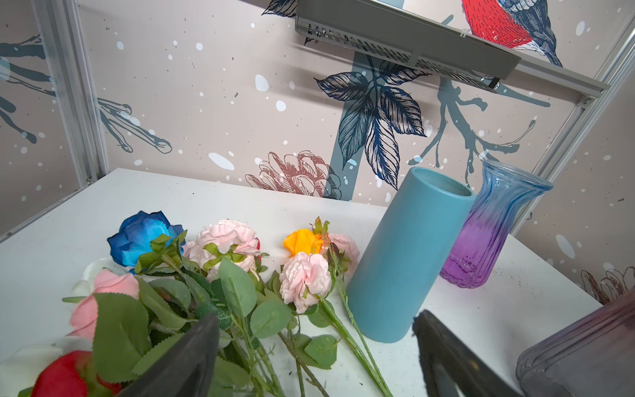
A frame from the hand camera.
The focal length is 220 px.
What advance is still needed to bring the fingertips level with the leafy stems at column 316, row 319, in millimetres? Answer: 146 mm
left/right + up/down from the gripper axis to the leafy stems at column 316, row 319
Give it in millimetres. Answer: Right 3 mm, down 202 mm
